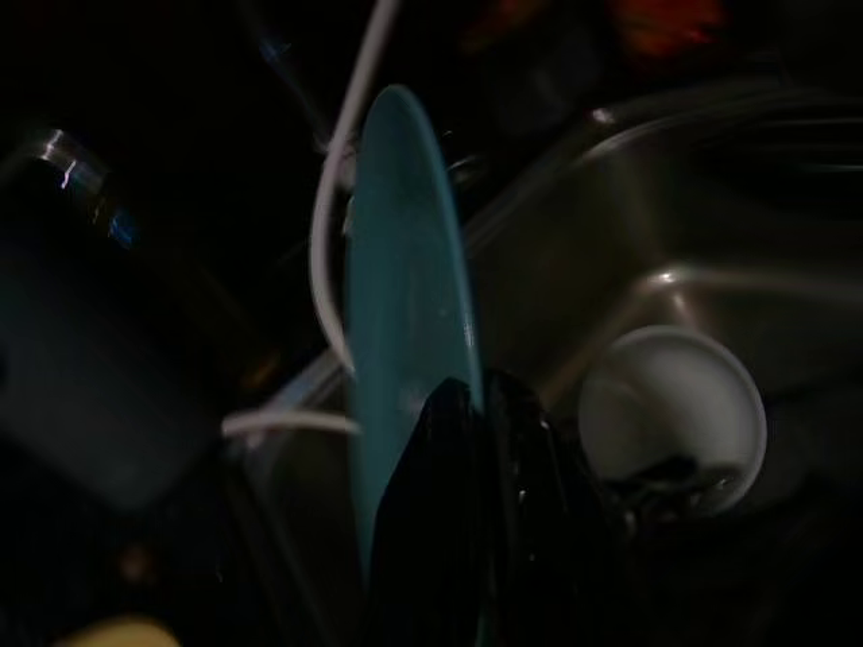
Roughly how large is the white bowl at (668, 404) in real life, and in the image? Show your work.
Physical size ≈ 15.2 cm
Edges: (656, 327), (687, 520)
Size in the image = √((687 - 656)² + (520 - 327)²) = 195 px
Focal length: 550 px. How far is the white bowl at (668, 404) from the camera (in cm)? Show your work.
Distance from the camera = focal length · physical size / size in the image = 550 · 15.2 / 195 = 42.9 cm
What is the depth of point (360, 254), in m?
0.219
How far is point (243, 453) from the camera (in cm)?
42.0
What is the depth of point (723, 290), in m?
0.538
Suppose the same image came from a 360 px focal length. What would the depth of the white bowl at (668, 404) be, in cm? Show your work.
Distance from the camera = focal length · physical size / size in the image = 360 · 15.2 / 195 = 28.1 cm
